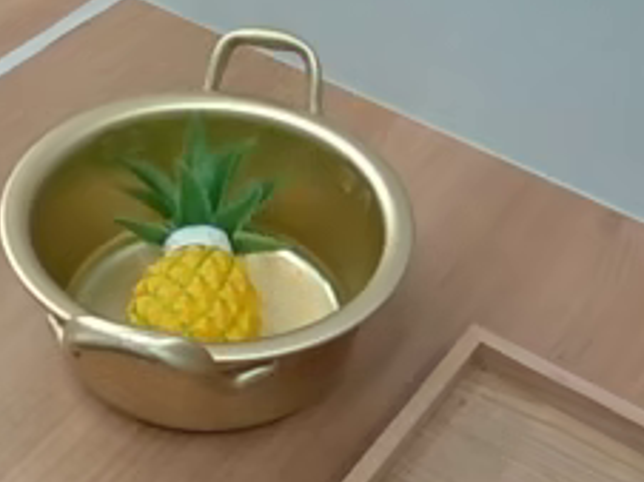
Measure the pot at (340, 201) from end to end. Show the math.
Actual span ≈ 15.8 cm
Opposite edges: (131, 99), (310, 401)
Span in pixels = √((310 - 131)² + (401 - 99)²) = 351 px
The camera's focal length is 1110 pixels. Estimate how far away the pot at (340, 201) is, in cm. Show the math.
Distance from the camera = focal length × actual span / span in pixels = 1110 × 15.8 / 351 = 50.0 cm
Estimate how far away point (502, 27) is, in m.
0.558
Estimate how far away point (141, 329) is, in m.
0.368
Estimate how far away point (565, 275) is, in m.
0.546
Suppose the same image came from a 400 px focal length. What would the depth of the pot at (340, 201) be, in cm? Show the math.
Distance from the camera = focal length × actual span / span in pixels = 400 × 15.8 / 351 = 18.0 cm
